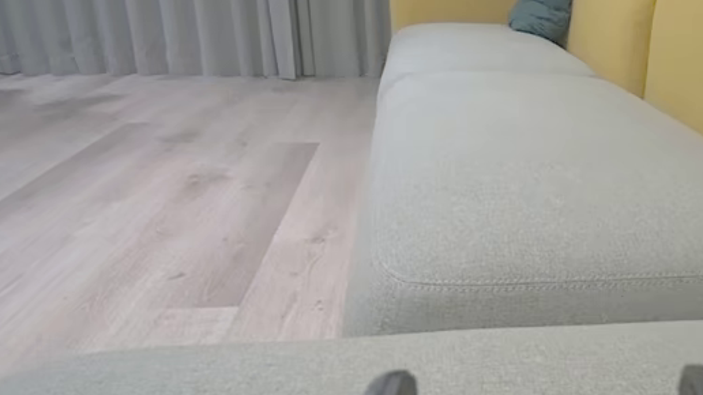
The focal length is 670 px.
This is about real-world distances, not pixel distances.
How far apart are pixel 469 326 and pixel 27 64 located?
3.883 metres

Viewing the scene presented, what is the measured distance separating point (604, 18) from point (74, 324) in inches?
59.84

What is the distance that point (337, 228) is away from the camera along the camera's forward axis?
1712 millimetres

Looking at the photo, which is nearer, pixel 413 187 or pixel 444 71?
pixel 413 187

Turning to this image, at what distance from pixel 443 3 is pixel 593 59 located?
37.15 inches

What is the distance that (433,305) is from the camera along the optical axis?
60.3 cm

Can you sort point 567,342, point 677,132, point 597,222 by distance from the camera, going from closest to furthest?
point 567,342 → point 597,222 → point 677,132

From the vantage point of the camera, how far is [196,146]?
252.2 cm

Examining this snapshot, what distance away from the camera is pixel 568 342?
420 millimetres

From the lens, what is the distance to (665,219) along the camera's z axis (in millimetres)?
649

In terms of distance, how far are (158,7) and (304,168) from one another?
1.983 metres

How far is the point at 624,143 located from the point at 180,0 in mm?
3275

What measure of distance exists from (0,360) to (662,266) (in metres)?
1.062

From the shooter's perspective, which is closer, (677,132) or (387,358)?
(387,358)

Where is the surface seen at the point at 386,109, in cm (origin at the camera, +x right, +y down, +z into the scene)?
(7.0, -16.5, 135.2)

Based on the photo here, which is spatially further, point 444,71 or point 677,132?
point 444,71

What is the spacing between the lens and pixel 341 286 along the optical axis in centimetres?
139.5

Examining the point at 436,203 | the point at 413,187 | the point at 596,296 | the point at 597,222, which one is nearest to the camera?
the point at 596,296

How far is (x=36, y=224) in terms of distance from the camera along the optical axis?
184.8 centimetres

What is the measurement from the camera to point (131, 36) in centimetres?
392.7

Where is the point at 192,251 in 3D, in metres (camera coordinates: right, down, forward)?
(-0.338, 0.125, 1.615)

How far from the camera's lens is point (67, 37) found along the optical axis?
156.19 inches

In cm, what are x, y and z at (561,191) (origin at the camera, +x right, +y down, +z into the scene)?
(22.7, -1.2, 72.1)
